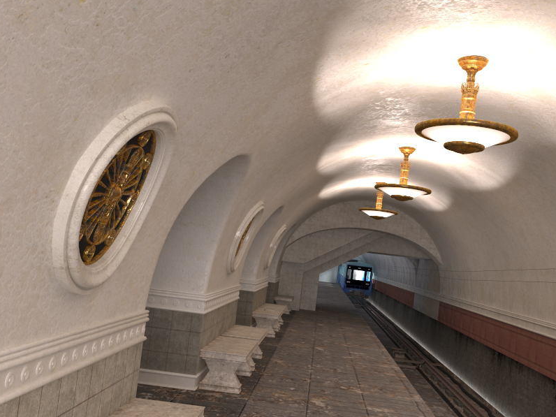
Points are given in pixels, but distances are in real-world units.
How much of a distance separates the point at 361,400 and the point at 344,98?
413 cm

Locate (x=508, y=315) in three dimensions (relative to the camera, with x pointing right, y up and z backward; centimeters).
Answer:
(495, -230, -1309)

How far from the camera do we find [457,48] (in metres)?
5.90

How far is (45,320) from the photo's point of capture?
133 inches

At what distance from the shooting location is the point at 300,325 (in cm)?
1703

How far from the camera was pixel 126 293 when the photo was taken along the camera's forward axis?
15.4 ft

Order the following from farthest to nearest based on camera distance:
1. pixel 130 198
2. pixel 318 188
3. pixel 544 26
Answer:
pixel 318 188 > pixel 544 26 > pixel 130 198

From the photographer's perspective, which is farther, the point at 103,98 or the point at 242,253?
the point at 242,253

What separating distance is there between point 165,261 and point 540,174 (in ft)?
18.0

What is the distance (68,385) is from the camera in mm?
3784

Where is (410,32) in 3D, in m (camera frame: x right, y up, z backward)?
(1.15, 1.53, -5.38)

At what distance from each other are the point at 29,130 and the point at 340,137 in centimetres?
701

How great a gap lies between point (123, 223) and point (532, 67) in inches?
168

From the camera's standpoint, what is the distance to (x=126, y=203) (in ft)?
13.2

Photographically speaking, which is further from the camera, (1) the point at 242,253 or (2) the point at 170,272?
(1) the point at 242,253

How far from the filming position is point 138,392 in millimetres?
7467

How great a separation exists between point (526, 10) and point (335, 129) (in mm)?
3846

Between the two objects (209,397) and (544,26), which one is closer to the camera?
(544,26)

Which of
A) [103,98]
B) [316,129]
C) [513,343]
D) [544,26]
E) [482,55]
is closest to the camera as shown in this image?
[103,98]

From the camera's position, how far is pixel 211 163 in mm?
5575

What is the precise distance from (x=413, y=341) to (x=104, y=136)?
24074 millimetres

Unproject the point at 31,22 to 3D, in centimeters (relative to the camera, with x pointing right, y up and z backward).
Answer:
(-86, 65, -223)

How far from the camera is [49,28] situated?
2.34 metres
